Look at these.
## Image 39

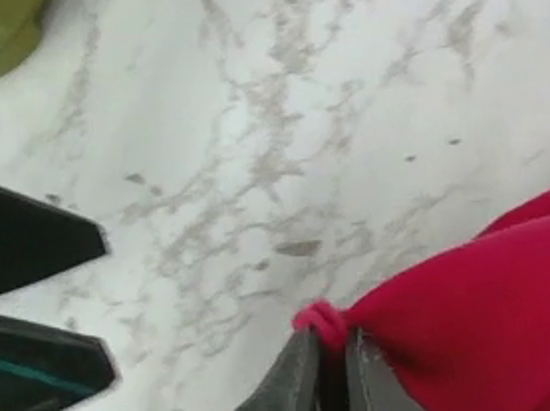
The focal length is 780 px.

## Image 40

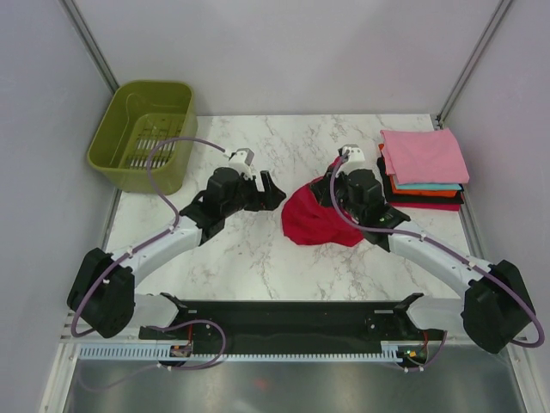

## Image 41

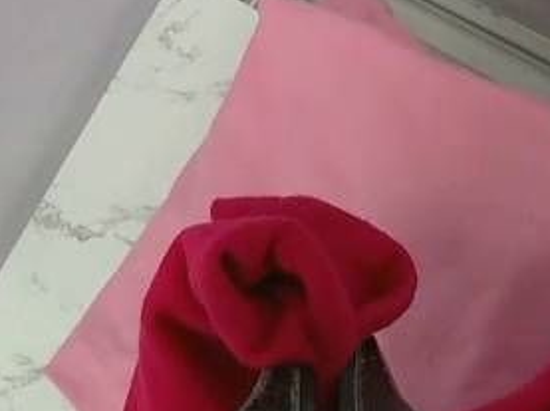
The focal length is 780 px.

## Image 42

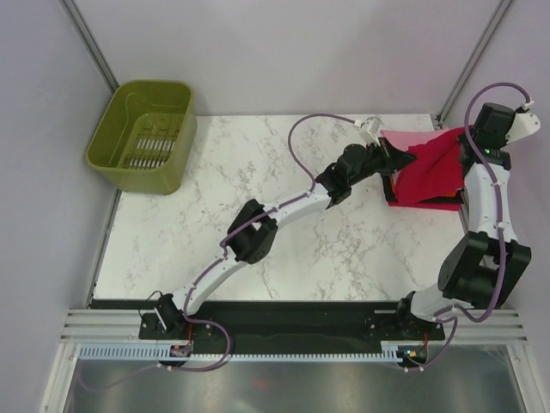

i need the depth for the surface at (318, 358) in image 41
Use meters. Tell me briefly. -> Estimated at 0.123 m.
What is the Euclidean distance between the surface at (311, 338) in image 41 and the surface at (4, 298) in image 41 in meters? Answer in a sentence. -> They're about 0.479 m apart.
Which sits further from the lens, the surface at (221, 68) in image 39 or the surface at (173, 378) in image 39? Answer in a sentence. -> The surface at (221, 68) in image 39 is the more distant one.
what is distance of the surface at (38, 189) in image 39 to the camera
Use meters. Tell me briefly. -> 0.508 m, roughly.
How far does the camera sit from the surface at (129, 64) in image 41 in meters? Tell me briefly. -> Estimated at 0.542 m.
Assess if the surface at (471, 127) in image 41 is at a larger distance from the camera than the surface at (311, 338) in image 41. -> yes
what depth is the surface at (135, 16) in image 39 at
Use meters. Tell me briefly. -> Somewhere near 0.520 m.
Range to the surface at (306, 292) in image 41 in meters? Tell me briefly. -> Close to 0.125 m.
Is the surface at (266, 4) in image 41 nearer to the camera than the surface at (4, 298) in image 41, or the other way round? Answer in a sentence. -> That's the surface at (266, 4) in image 41.
